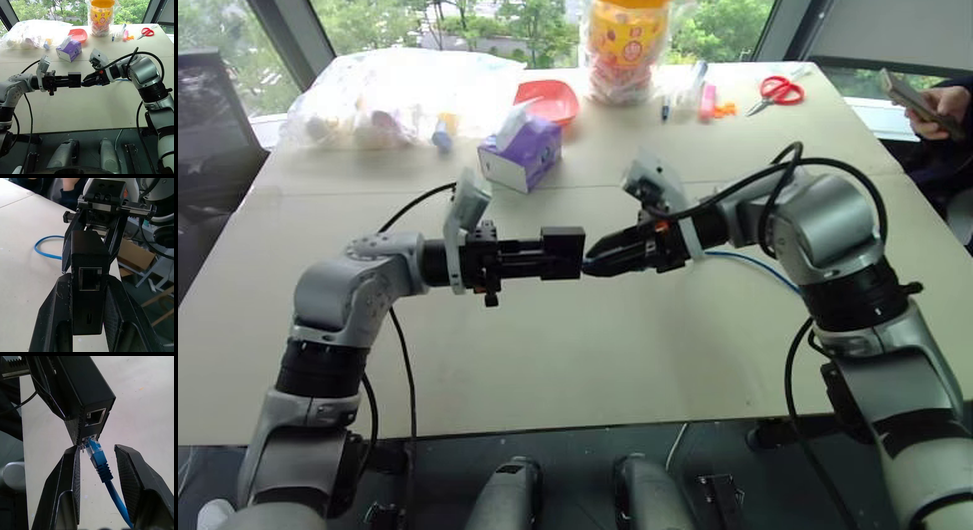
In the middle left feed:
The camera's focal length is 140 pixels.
I'm curious how wide the small black box at pixel 87,287 is. (in metres) Round it. Return JSON.
Answer: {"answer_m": 0.02}
Measure longest side of the small black box at pixel 87,287. (in metres) Round it. Return JSON.
Answer: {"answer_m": 0.07}
Find the depth of the small black box at pixel 87,287. (in metres) Round it. Return JSON.
Answer: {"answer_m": 0.08}
